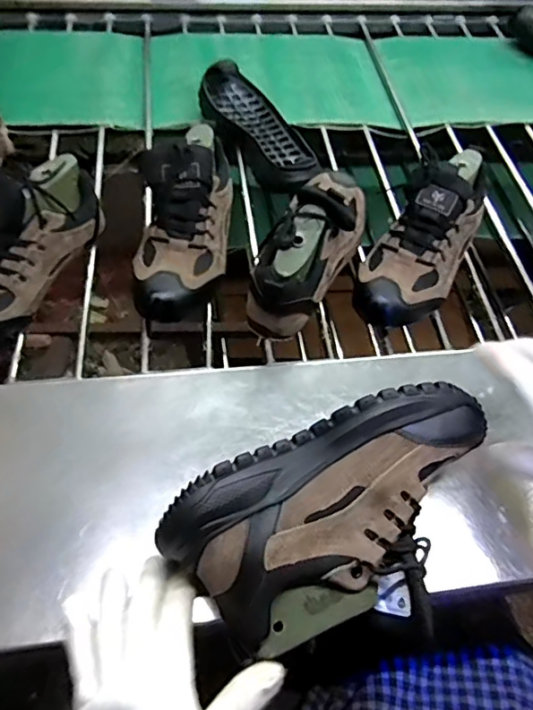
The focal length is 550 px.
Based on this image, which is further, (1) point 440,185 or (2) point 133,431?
(1) point 440,185

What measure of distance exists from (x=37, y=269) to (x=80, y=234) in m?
0.069

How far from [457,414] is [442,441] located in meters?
0.026

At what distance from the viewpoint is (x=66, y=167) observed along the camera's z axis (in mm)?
612

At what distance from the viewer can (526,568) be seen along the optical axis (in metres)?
0.482

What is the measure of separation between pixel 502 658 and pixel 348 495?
1.073 ft

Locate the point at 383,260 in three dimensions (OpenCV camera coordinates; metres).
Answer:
(0.134, -0.108, 0.629)

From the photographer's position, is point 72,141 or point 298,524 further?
point 72,141

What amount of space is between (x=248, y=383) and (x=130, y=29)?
2.649 feet

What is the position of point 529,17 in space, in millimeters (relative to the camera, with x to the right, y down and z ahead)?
(489, -628, 1021)

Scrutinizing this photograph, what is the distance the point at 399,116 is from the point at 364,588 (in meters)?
0.748

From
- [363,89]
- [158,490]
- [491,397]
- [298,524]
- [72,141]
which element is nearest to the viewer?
[298,524]

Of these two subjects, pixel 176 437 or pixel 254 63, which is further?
pixel 254 63

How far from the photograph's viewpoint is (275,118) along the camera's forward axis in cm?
82.1

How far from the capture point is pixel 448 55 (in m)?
1.003

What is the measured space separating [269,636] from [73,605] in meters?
0.150

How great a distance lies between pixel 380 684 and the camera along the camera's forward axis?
55.1cm

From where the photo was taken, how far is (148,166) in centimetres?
60.1

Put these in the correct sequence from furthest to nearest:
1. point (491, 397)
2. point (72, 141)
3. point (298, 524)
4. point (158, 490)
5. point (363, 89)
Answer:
point (363, 89) > point (72, 141) > point (491, 397) > point (158, 490) > point (298, 524)

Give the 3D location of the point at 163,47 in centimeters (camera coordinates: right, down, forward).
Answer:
(-18.3, -54.5, 96.3)

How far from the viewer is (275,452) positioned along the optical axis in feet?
1.410

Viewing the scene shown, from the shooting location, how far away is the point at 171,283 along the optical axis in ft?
1.906

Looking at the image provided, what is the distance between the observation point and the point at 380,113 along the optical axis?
0.891m
